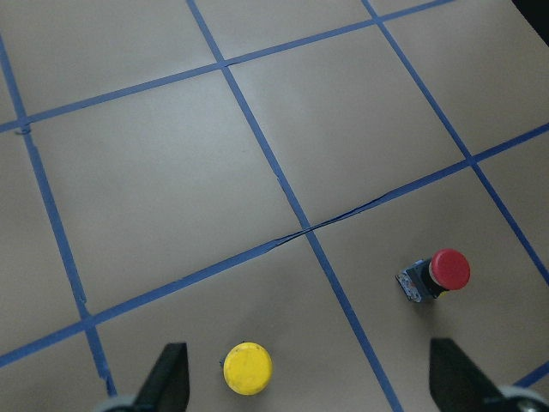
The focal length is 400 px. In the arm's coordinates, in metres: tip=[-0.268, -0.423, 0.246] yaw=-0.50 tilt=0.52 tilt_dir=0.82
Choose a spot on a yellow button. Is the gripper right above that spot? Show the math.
Yellow button: at (249, 364)
Where the gripper would land: (264, 360)
Gap right in the picture ≈ -0.011 m
Gap up in the picture ≈ -0.003 m
Picture right, in the arm's axes = (cos(yaw), sin(yaw)) = (cos(-0.50), sin(-0.50)) = (0.878, -0.479)
Picture up, in the arm's axes = (-sin(yaw), cos(yaw)) = (0.479, 0.878)
Move = gap right × picture right + gap up × picture up = -0.011 × (0.878, -0.479) + (-0.003) × (0.479, 0.878) = (-0.011, 0.003) m
Target = tip + move = (-0.268, -0.423) + (-0.011, 0.003) = (-0.279, -0.420) m
Distance to move = √((-0.011)² + 0.003²) = 0.011 m
Lined up (within 0.02 m)? 0.011 < 0.02, so yes
